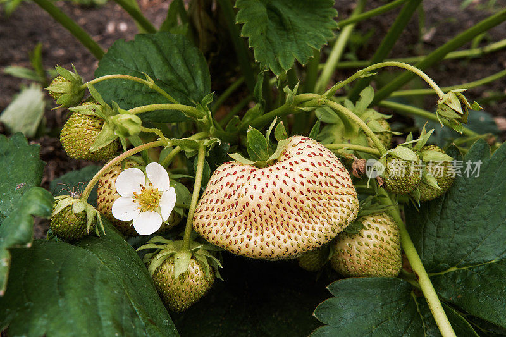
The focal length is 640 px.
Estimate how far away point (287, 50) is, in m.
0.244
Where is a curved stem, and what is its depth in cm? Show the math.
Location: (397, 66)
Endpoints: (339, 82), (435, 82)
Apparent span = 435 - 339 = 96 px
Actual span ≈ 3.1 cm
Distance = focal length * actual span / apparent span = 640 * 3.1 / 96 = 20.7 cm
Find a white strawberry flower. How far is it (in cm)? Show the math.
Location: (144, 198)
Endpoints: (141, 234), (148, 164)
Apparent span = sqrt((148 - 141)^2 + (234 - 164)^2) = 70 px
Actual span ≈ 2.4 cm
Distance = focal length * actual span / apparent span = 640 * 2.4 / 70 = 21.9 cm
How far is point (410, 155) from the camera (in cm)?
20.9
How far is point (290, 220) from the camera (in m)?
0.207
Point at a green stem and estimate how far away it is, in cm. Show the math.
Location: (420, 270)
Endpoints: (382, 188), (449, 336)
Apparent span = sqrt((449 - 382)^2 + (336 - 188)^2) = 162 px
Actual span ≈ 5.8 cm
Distance = focal length * actual span / apparent span = 640 * 5.8 / 162 = 22.9 cm
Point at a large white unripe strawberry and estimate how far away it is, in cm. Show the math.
Location: (277, 203)
Endpoints: (193, 224), (352, 184)
Apparent span = sqrt((352 - 193)^2 + (224 - 184)^2) = 164 px
Actual span ≈ 5.3 cm
Distance = focal length * actual span / apparent span = 640 * 5.3 / 164 = 20.7 cm
